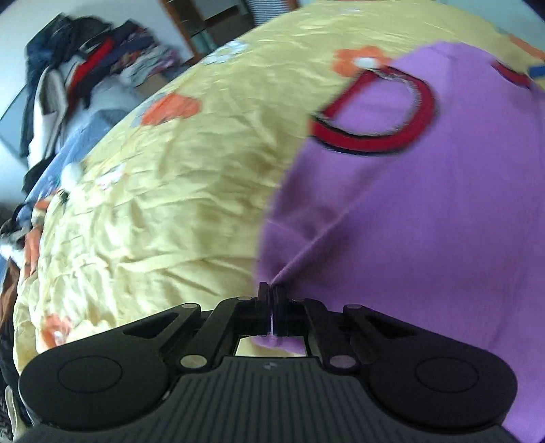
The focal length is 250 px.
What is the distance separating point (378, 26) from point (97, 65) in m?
1.64

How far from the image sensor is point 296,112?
0.26 meters

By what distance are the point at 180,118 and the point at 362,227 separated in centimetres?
30.9

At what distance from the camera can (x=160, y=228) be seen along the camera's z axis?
0.793 feet

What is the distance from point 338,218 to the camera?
17.8 centimetres

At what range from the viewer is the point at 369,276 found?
15.8 cm

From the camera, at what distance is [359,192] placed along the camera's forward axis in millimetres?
186

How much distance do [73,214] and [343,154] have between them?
428mm

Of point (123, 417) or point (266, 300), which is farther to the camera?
point (266, 300)

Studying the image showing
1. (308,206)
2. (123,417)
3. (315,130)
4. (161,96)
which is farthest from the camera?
(161,96)

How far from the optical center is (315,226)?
0.596 ft

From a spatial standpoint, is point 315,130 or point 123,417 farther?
point 315,130

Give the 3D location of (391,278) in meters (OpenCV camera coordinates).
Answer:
(0.080, 0.032, 0.153)

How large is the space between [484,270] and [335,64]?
0.30 m

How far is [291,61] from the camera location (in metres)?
0.32

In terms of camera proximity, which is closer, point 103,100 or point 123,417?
point 123,417

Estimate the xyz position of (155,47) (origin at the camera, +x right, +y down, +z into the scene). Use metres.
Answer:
(-0.805, -1.282, 1.318)

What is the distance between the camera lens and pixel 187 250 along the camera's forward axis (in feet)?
0.72

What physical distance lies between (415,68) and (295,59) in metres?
0.18

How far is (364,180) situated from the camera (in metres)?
0.19

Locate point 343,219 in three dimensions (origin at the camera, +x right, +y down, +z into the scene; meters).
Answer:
(0.052, -0.007, 0.176)

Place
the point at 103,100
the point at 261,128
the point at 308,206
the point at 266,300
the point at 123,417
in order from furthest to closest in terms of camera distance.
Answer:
the point at 103,100 → the point at 261,128 → the point at 308,206 → the point at 266,300 → the point at 123,417
